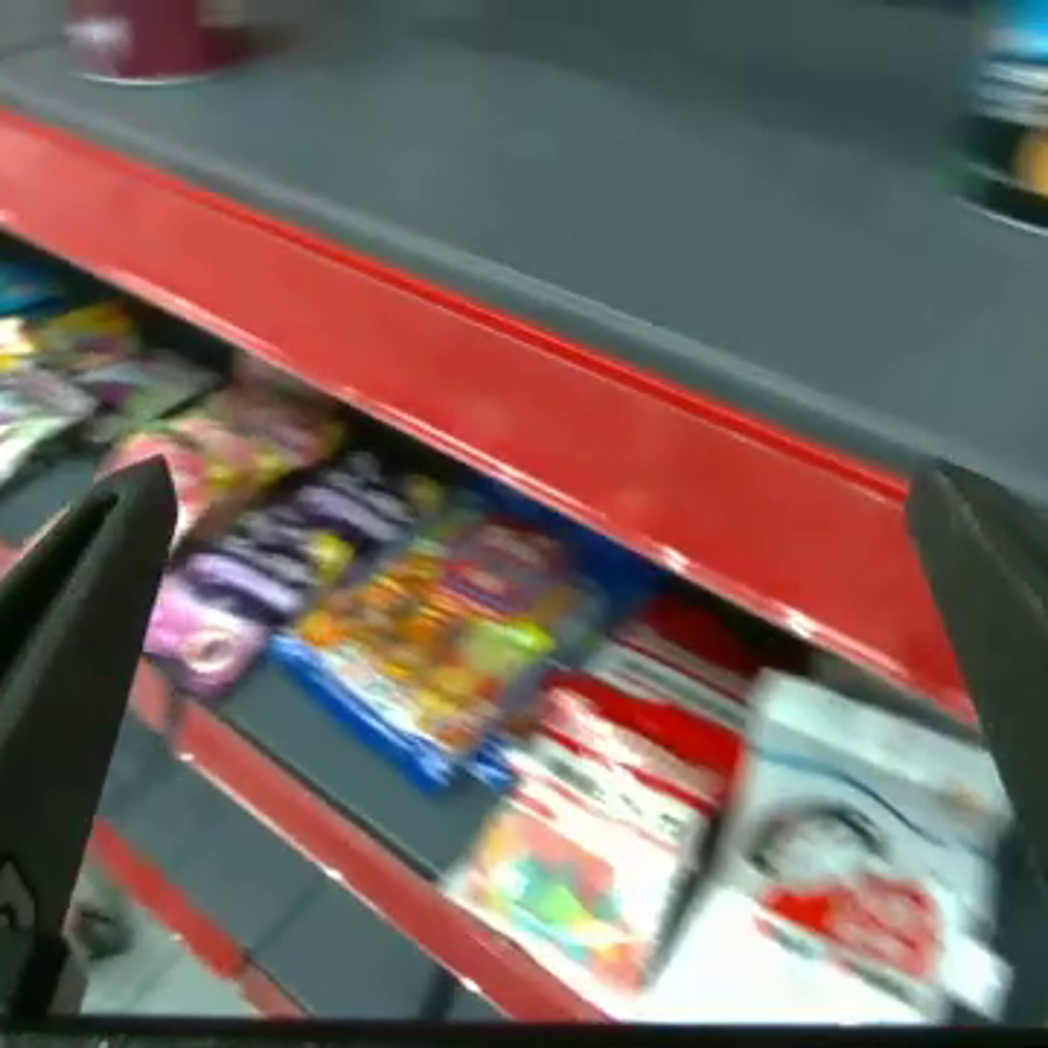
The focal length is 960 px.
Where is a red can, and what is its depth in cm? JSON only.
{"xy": [147, 42], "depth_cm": 33.9}
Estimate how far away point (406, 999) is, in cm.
91.3
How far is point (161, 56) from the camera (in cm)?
34.3
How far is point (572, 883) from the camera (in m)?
0.551
